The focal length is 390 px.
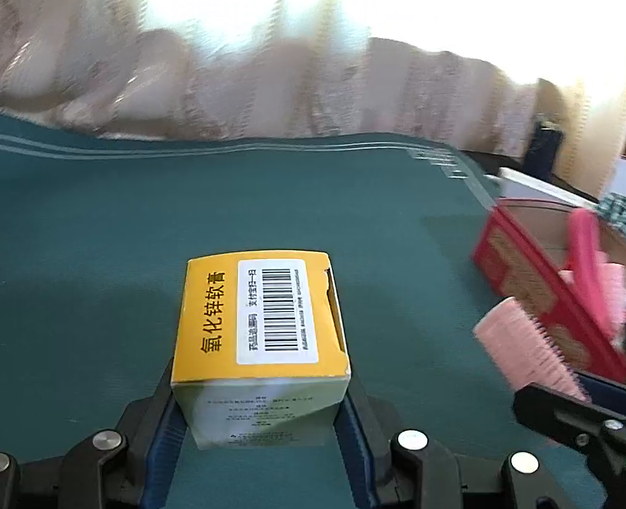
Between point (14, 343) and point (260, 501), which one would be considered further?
point (14, 343)

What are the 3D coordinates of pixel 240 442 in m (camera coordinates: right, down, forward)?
(-0.021, 0.058, 0.106)

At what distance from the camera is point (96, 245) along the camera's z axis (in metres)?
0.295

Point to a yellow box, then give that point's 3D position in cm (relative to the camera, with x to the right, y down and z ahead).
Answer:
(261, 327), at (-1.4, 1.9, 10.1)

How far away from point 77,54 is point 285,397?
0.452m

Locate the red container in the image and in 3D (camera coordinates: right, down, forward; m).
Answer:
(536, 264), at (0.175, 0.007, 0.263)

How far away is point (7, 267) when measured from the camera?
0.833ft

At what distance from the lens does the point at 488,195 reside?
463mm

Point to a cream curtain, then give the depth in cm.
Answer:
(4, 14), 27.8 cm

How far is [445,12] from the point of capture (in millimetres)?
457

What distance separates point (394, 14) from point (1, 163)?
1.827ft

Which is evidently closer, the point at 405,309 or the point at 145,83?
the point at 405,309

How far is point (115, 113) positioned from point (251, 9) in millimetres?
214

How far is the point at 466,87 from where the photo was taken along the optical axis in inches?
21.36

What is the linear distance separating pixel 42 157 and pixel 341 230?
0.389m

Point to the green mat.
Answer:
[67, 264]

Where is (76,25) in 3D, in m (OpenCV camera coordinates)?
(-0.255, -0.265, 0.317)

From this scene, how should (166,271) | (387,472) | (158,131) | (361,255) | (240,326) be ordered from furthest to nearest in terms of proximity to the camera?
(158,131)
(361,255)
(166,271)
(240,326)
(387,472)

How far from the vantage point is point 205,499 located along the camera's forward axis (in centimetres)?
15.4

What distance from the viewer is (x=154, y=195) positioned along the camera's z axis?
36.7cm

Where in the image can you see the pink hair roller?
(521, 343)

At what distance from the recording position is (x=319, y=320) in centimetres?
10.5
